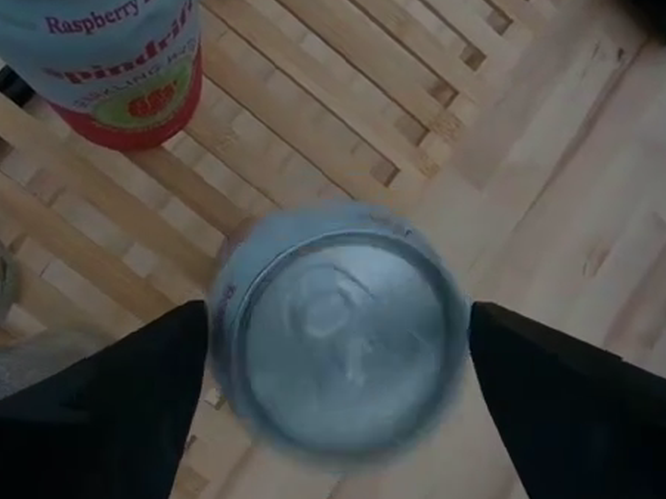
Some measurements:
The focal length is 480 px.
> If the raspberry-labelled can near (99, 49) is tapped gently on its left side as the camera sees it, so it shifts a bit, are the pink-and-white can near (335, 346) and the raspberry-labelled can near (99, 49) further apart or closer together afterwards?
Closer together.
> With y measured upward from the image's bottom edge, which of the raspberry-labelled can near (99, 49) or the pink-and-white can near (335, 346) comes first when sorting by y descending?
The raspberry-labelled can.
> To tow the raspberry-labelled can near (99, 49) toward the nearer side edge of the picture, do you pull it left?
Yes.
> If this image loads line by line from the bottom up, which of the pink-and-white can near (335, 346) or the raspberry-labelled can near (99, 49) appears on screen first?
The pink-and-white can.
